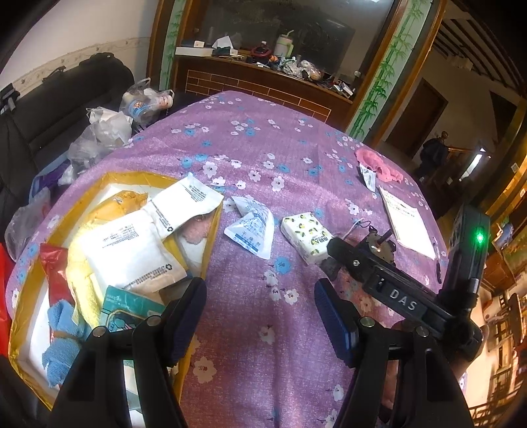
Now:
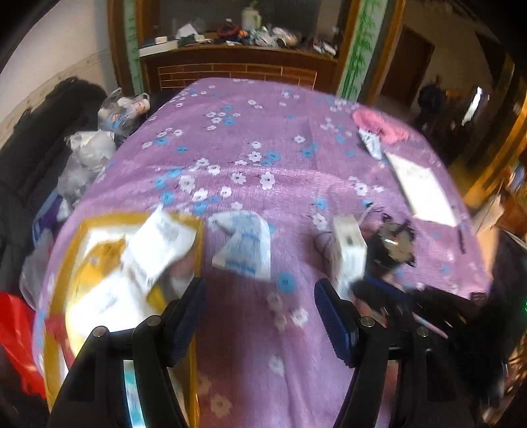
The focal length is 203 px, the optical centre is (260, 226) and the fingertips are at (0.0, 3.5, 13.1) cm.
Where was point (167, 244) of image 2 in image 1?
[194, 203]
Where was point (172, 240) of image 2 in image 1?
[199, 200]
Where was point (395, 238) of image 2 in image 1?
[379, 245]
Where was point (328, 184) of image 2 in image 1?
[327, 199]
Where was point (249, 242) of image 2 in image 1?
[259, 222]
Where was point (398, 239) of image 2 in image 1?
[381, 246]
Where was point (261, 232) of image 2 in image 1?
[268, 220]
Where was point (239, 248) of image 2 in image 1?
[250, 225]
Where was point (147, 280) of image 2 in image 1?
[168, 227]
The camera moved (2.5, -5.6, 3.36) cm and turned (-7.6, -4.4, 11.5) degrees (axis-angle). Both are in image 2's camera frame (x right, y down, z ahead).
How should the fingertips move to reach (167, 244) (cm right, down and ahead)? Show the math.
Same point in image 1: (194, 203)
Lens distortion: small
With the camera's turn undone = (194, 203) rotated by (7.6, 4.4, -11.5) degrees = (204, 188)
Shift in y = 188 - 244 = -56 px
Pixels from centre = 188 - 226 = -38 px
Depth = (focal length * move down - pixels from centre * move ahead) / shift = (203 * (-5.6) - (-38) * 3.36) / (-56) = (-1136.8 - (-127.68)) / (-56) = -1009.12 / (-56) = 18.0 cm
Right of the camera: about -8.9 cm
Down from the camera: about 1.7 cm
From the fingertips = (right, down, depth) - fingertips = (-8.9, 1.7, 18.0) - (0.0, 3.5, 13.1) = (-8.9, -1.8, 4.9) cm
Between the fingers? no
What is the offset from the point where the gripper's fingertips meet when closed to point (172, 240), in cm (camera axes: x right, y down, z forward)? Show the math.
Same point in image 1: (199, 200)
Lens distortion: small
With the camera's turn undone = (199, 200) rotated by (7.6, 4.4, -11.5) degrees = (208, 184)
Shift in y = 184 - 240 = -56 px
Pixels from centre = 184 - 226 = -42 px
Depth = (focal length * move down - pixels from centre * move ahead) / shift = (203 * (-5.6) - (-42) * 3.36) / (-56) = (-1136.8 - (-141.12)) / (-56) = -995.68 / (-56) = 17.8 cm
Right of the camera: about -8.3 cm
Down from the camera: about 1.2 cm
From the fingertips = (right, down, depth) - fingertips = (-8.3, 1.2, 17.8) - (0.0, 3.5, 13.1) = (-8.3, -2.3, 4.7) cm
Between the fingers? no
